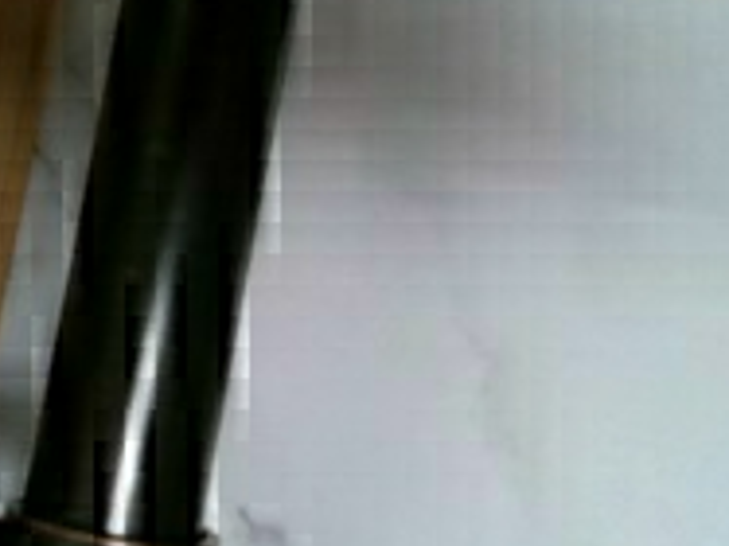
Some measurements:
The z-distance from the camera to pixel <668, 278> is 8.6 inches.
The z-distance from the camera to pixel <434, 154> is 8.6 inches.
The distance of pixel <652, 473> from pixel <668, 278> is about 1.3 inches.
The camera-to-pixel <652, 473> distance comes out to 8.5 inches.
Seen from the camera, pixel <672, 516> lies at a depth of 8.5 inches.
